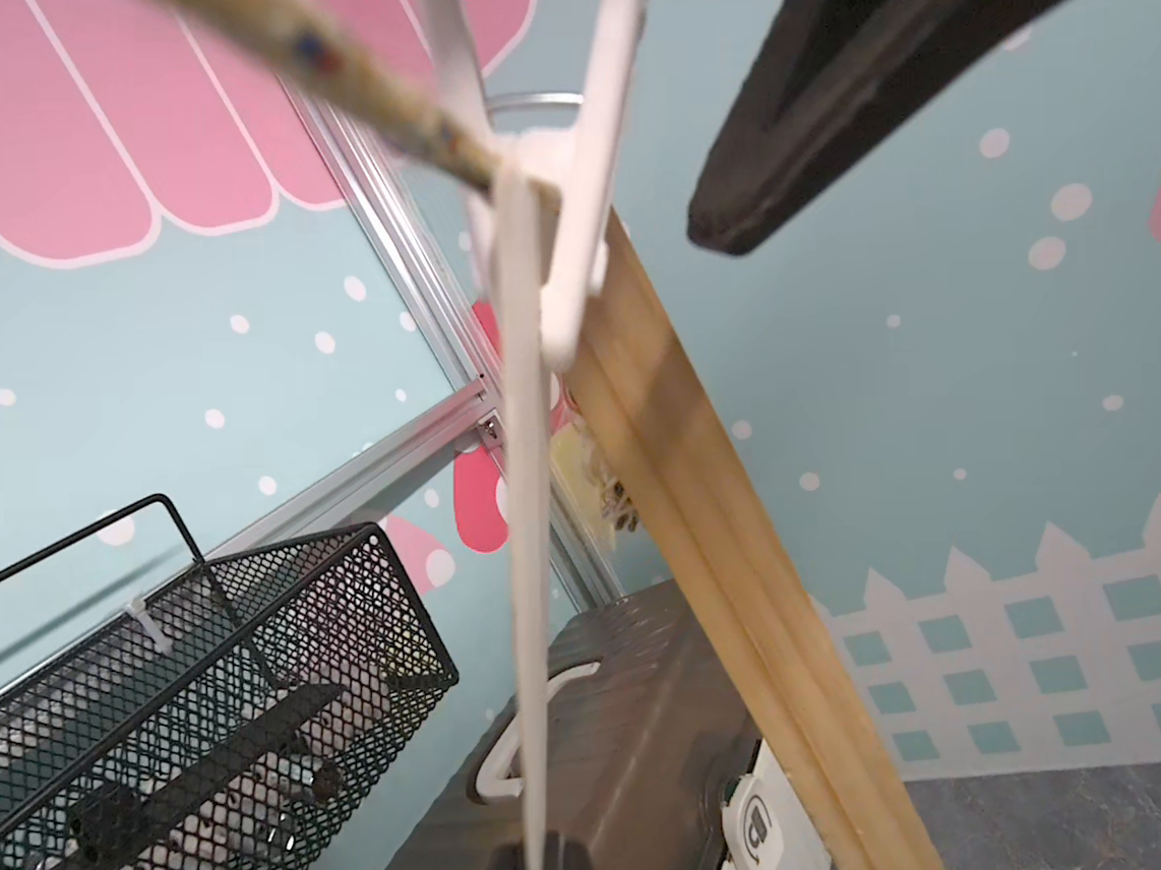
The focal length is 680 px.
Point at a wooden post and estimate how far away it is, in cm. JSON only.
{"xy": [636, 387], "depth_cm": 15.7}
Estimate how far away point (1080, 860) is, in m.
0.433
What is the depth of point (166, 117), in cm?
50.0
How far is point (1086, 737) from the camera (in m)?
0.522
